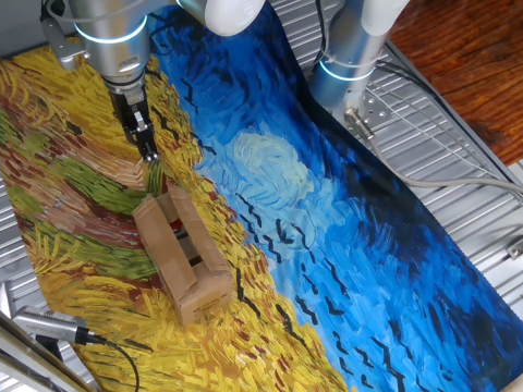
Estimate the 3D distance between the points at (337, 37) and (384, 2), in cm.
13.6
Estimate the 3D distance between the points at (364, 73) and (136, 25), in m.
0.575
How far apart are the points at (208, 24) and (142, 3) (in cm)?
10.3
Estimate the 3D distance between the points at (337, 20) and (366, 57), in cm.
9.8
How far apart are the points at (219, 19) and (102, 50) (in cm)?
18.1
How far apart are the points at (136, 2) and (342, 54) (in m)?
0.519
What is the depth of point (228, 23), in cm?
63.4
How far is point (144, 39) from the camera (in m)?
0.721
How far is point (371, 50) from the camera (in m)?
1.008
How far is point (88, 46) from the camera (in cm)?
70.0
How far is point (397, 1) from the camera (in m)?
0.903
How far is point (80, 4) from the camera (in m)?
0.631
